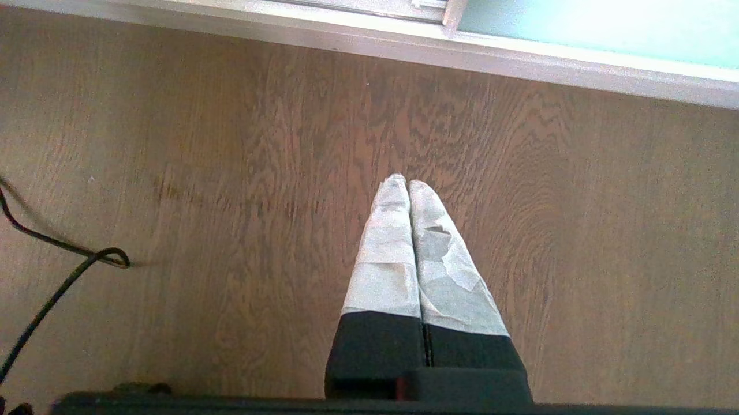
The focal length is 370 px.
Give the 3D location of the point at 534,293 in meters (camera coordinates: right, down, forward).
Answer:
(0.260, 0.136, 0.594)

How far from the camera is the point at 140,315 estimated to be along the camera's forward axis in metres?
0.579

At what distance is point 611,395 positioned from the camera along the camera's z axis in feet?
1.921

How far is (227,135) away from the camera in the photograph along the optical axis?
59.3cm

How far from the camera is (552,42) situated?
0.508m

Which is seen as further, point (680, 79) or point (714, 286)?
point (714, 286)

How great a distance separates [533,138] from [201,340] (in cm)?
62.3

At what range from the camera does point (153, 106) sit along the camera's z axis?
59.4cm

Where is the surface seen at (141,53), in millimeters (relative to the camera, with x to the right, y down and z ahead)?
(-380, -256, 598)

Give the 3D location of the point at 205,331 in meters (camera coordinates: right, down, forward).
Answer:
(-0.264, 0.193, 0.579)

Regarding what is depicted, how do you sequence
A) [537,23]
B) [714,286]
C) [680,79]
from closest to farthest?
[537,23] → [680,79] → [714,286]

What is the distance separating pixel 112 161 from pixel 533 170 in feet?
2.236

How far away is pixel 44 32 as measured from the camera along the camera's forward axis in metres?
0.599

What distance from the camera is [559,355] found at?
0.590 m

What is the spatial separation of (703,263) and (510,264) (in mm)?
324

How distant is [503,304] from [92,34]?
31.62 inches

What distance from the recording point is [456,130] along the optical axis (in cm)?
60.0

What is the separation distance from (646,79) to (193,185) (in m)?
0.725

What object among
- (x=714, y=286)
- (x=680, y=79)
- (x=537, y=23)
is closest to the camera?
(x=537, y=23)

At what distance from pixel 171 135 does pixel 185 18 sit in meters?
0.185

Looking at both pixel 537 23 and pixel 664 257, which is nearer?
pixel 537 23

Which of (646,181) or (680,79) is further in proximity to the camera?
(646,181)

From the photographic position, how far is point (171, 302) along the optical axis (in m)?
0.581
